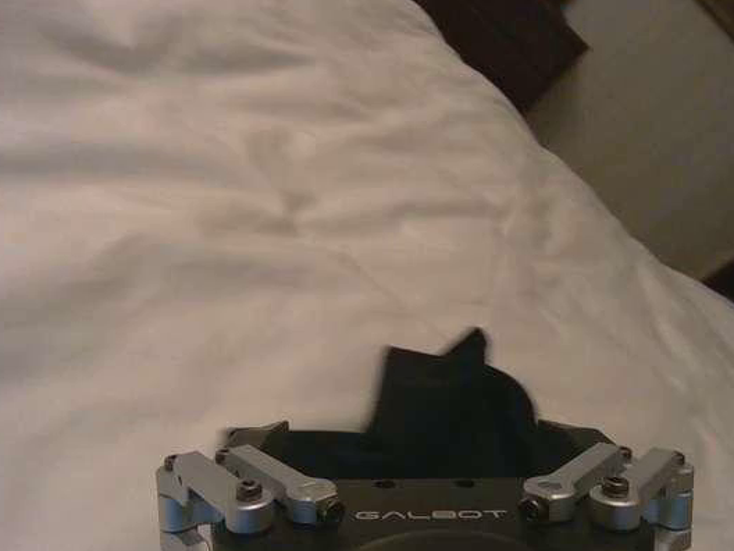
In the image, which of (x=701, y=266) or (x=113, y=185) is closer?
(x=113, y=185)

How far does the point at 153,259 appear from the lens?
0.879ft

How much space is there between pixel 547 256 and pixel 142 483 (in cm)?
64.4

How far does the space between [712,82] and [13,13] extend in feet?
11.180

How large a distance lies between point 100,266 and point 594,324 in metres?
0.582

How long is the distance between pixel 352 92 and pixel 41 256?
466 mm

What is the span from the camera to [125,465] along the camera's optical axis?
0.203 meters

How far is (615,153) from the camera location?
3159 millimetres

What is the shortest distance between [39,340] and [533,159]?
40.55 inches

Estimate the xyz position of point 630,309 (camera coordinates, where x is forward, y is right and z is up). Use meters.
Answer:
(0.833, 0.408, -0.053)

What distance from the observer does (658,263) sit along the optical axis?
135.2cm

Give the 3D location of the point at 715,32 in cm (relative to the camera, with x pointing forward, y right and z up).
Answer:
(281.3, 178.4, 124.1)

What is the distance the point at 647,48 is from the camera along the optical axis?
291.8 centimetres

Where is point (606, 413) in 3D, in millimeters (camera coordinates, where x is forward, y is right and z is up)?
(511, 230, -133)

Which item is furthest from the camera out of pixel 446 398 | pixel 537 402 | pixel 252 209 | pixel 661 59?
pixel 661 59

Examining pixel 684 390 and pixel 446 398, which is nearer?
pixel 446 398

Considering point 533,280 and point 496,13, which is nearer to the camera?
point 533,280

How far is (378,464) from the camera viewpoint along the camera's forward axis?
25.9 centimetres

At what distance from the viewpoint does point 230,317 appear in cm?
28.1

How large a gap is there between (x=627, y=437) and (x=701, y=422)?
27.1 centimetres

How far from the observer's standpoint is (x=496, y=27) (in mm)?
2637

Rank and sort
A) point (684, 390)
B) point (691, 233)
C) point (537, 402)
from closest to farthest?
point (537, 402), point (684, 390), point (691, 233)

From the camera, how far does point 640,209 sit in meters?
3.242
